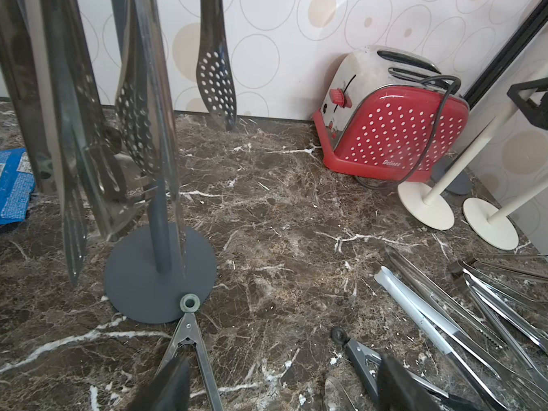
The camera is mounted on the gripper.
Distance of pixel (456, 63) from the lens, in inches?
28.2in.

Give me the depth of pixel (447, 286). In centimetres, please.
48.5cm.

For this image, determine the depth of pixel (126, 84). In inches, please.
6.1in.

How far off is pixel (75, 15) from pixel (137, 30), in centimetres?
2.5cm.

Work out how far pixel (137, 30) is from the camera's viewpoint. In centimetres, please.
14.1cm.

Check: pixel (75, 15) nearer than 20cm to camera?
Yes.

